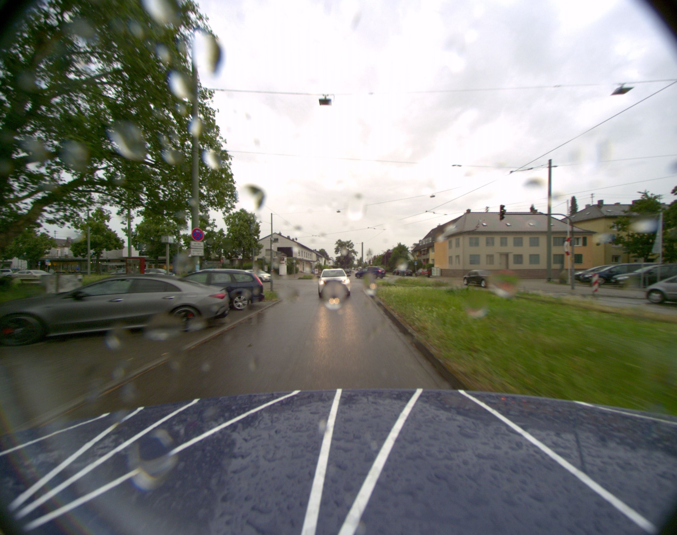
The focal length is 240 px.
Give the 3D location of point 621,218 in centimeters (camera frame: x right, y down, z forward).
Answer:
(4407, -809, 3718)

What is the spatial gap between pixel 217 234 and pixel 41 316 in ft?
144

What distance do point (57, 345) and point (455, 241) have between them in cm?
4159

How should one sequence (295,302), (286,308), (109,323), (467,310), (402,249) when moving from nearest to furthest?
1. (109,323)
2. (467,310)
3. (286,308)
4. (295,302)
5. (402,249)

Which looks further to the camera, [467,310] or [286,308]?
[286,308]

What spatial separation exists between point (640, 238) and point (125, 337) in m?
58.8

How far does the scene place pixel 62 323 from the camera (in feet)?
16.1

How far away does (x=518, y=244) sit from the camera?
36.6 meters

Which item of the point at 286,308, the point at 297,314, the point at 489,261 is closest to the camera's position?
the point at 297,314

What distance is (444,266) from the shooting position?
42.1m

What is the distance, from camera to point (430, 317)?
6.41 meters

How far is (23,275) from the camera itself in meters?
29.6

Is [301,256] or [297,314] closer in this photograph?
[297,314]

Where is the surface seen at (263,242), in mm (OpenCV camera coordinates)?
(-17411, -6432, 54280)

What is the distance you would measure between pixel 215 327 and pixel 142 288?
218 centimetres

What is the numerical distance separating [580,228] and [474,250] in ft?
57.6

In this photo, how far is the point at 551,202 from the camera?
23.0 m

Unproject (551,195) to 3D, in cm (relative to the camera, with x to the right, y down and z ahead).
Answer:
(2042, -723, 2294)

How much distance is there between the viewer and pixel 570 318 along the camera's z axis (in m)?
6.30

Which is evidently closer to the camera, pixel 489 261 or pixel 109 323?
pixel 109 323

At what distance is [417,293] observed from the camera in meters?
11.6

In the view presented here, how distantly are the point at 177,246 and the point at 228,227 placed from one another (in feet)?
40.0

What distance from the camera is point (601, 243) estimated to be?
3973 centimetres
